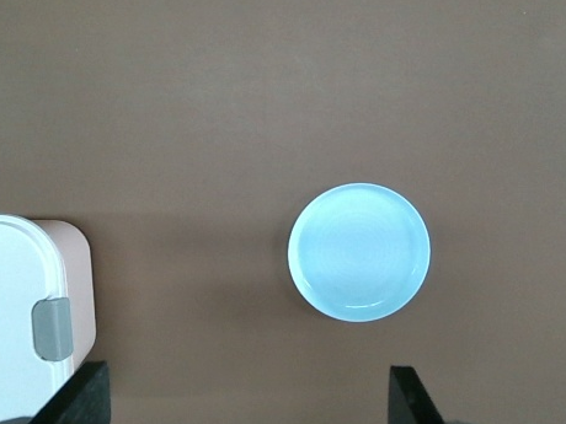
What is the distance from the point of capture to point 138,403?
2.218ft

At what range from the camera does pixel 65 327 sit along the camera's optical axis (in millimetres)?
500

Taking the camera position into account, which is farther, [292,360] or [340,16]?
[292,360]

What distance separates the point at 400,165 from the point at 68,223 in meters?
0.450

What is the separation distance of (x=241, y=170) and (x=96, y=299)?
0.882ft

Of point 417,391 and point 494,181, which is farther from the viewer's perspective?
point 494,181

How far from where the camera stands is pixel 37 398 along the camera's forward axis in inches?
19.82

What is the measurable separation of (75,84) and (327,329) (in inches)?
18.46

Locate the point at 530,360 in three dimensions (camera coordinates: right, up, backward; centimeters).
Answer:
(34.3, -20.6, -65.7)

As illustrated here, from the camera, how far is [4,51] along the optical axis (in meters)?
0.611

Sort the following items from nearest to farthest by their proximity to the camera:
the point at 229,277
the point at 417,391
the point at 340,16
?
the point at 417,391, the point at 340,16, the point at 229,277

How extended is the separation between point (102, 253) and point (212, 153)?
20.4cm

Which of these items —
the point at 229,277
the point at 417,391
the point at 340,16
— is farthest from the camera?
the point at 229,277

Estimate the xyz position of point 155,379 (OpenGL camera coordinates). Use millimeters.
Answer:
(-179, -235, -670)

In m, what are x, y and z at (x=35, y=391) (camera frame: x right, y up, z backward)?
(-0.261, -0.189, -0.502)

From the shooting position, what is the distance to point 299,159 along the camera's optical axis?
62.5 centimetres

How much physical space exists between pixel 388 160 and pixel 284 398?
0.360m

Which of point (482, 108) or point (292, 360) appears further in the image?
point (292, 360)

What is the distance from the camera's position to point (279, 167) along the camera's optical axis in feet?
2.056

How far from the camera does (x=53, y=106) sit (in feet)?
2.034

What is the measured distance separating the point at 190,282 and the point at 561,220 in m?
0.505

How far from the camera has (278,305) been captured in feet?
2.142

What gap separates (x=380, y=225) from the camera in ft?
2.059
